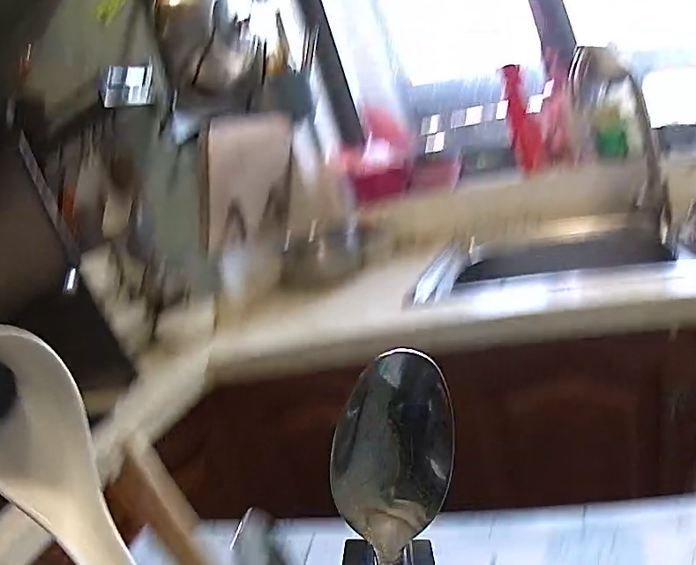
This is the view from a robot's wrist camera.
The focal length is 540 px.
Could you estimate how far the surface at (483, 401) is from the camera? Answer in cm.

About 63.7 centimetres.

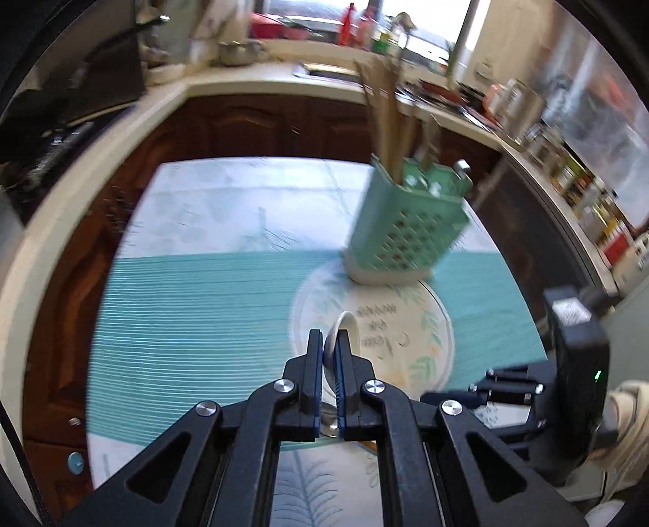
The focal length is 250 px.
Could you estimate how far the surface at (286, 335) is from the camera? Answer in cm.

About 23.4 centimetres.

